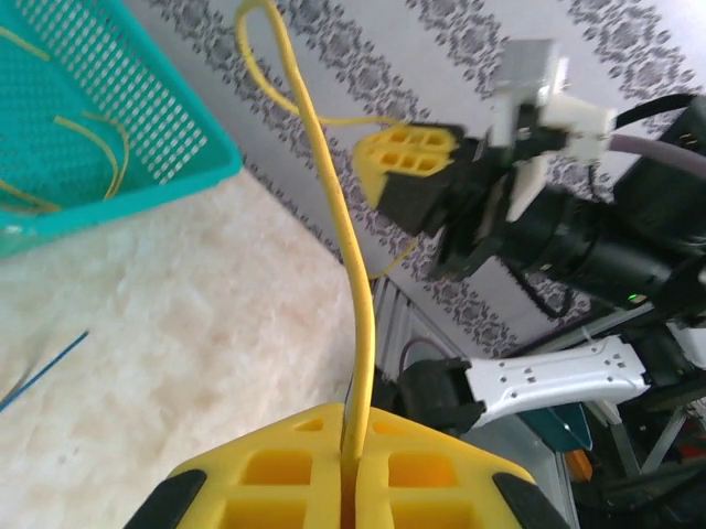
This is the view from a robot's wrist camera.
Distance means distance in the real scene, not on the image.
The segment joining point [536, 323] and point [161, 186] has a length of 66.0 cm.
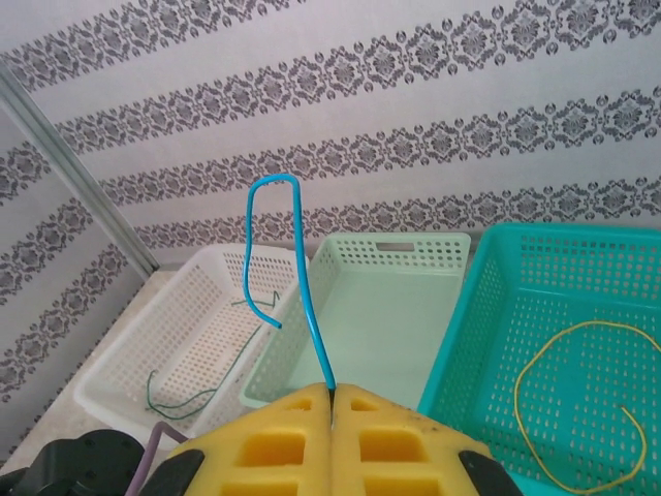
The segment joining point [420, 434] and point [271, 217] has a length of 77.2 cm.
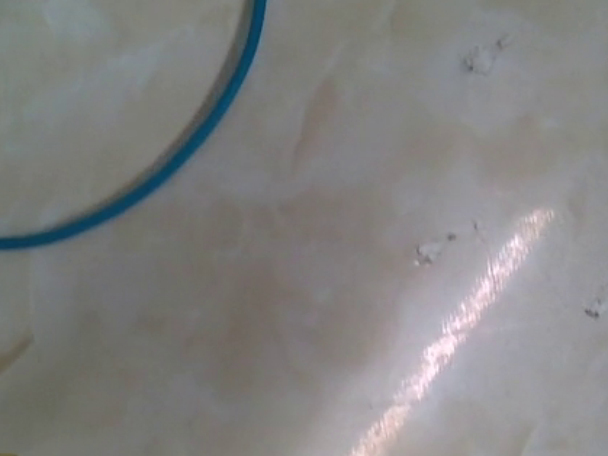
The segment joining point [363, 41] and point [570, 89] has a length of 6.0 cm.
